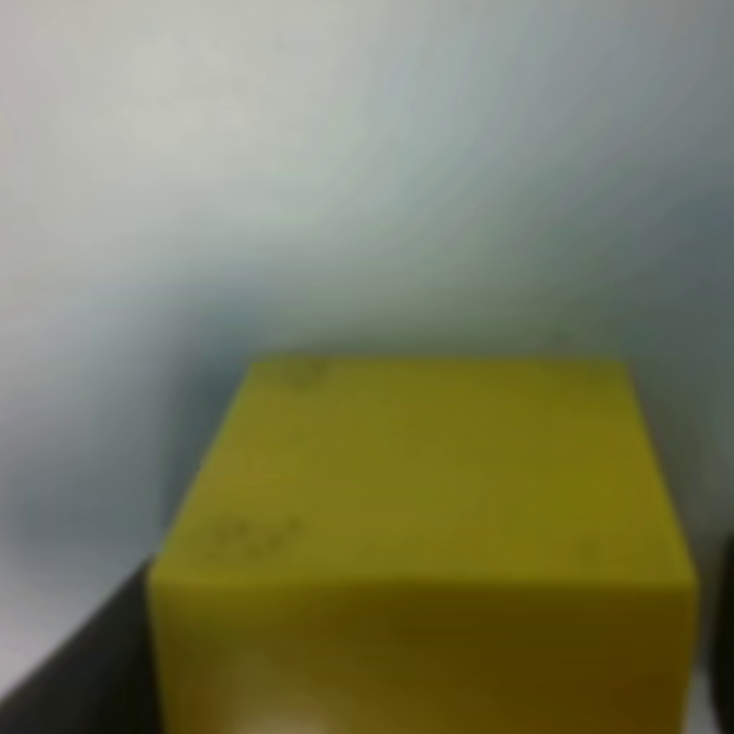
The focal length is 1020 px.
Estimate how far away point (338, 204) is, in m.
0.10
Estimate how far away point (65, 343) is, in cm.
11.3
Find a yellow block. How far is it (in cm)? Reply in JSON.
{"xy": [404, 529], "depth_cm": 9.2}
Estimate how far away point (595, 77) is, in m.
0.10
